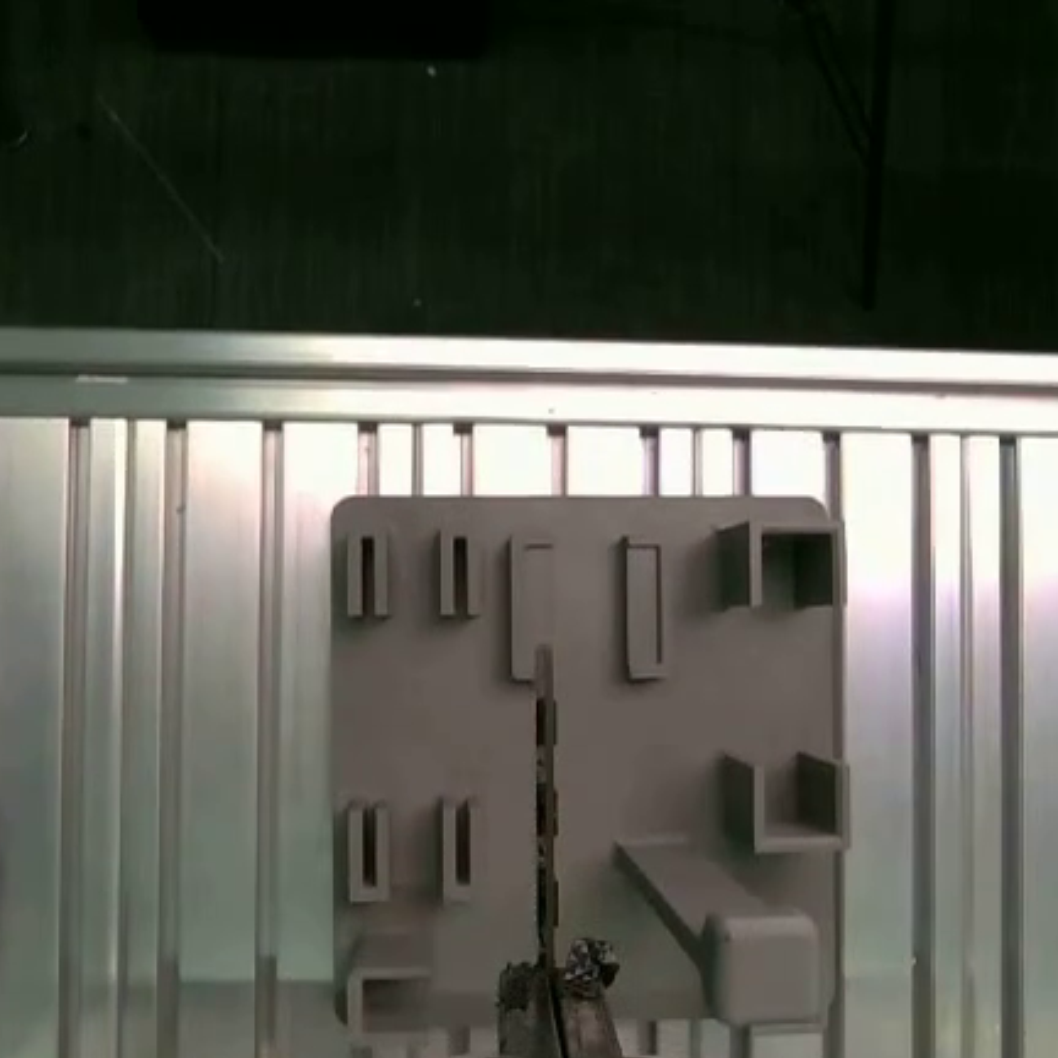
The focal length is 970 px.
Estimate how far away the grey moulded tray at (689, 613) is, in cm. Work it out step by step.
True size ≈ 20.3 cm
Edges: (331, 768), (841, 759)
Apparent size = sqrt((841 - 331)^2 + (768 - 759)^2) = 510 px
Depth = focal length * true size / apparent size = 970 * 20.3 / 510 = 38.6 cm
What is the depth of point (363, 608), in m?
0.381
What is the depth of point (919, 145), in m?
1.260
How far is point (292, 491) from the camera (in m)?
0.401
